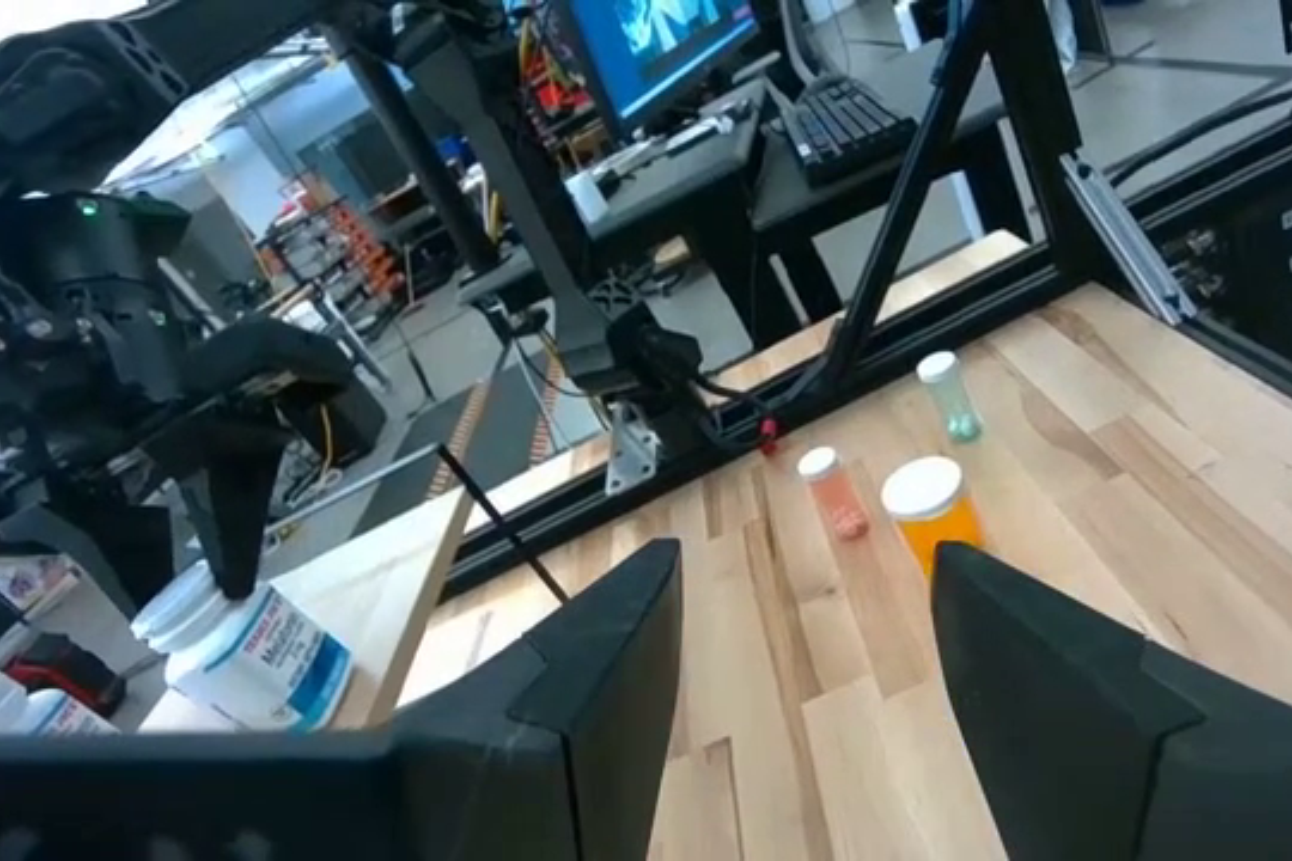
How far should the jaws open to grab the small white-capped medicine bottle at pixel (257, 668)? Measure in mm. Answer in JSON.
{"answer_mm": 57}
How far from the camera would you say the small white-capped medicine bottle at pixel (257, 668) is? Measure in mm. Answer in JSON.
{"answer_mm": 329}
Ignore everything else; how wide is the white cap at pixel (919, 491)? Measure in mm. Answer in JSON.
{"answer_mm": 44}
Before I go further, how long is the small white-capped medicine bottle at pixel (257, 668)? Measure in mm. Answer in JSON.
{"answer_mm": 87}
